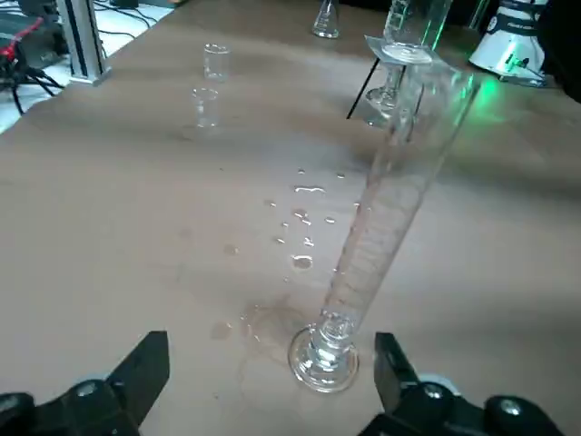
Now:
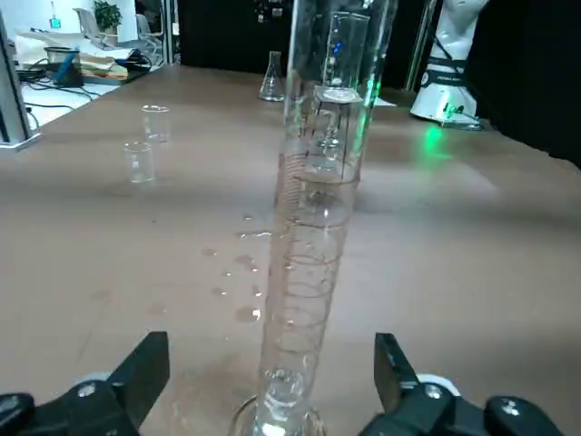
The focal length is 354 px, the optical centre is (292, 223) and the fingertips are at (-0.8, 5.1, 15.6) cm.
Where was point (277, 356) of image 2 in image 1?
[334, 303]
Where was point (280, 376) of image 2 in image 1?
[334, 316]
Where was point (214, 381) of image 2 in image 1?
[277, 311]
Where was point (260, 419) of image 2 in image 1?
[317, 345]
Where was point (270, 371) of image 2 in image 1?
[327, 312]
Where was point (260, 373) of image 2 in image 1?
[321, 313]
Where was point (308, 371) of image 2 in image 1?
[357, 315]
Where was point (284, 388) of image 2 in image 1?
[335, 325]
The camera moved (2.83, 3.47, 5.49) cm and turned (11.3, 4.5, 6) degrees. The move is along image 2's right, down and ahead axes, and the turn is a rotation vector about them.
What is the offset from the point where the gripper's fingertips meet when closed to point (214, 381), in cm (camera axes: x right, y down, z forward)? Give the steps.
Same point in image 1: (277, 311)
Lens distortion: small
Corrected for the turn = (277, 311) rotated by (-11.3, -4.5, -6) degrees = (261, 393)
Disparity in x = 261 - 214 = 47 px
Pixels from centre = 261 - 292 = -31 px
Depth = (focal length · move right - pixels from centre · move ahead) / disparity = (354 · 2.83 - (-31) · 5.49) / 47 = (1001.82 - (-170.19)) / 47 = 1172.01 / 47 = 24.9 cm
Right of the camera ≈ -5.5 cm
Down from the camera ≈ 11.3 cm
Offset = (right, down, depth) - fingertips = (-5.5, 11.3, 24.9) - (-0.8, 5.1, 15.6) = (-4.7, 6.2, 9.3) cm
Is that point where the fingertips would close? no
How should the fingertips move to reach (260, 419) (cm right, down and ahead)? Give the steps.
Same point in image 1: (317, 345)
Lens distortion: small
Corrected for the turn = (317, 345) rotated by (-11.3, -4.5, -6) degrees = (308, 427)
Disparity in x = 308 - 260 = 48 px
Pixels from centre = 308 - 292 = 16 px
Depth = (focal length · move right - pixels from centre · move ahead) / disparity = (354 · 2.83 - 16 · 5.49) / 48 = (1001.82 - 87.84) / 48 = 913.98 / 48 = 19.0 cm
Right of the camera = (x - centre x) · depth / focal length = (260 - 292) · 19.0 / 354 = -1.7 cm
Down from the camera = (y - centre y) · depth / focal length = (419 - 223) · 19.0 / 354 = 10.5 cm
Offset = (right, down, depth) - fingertips = (-1.7, 10.5, 19.0) - (-0.8, 5.1, 15.6) = (-0.9, 5.4, 3.4) cm
Is that point where the fingertips would close? no
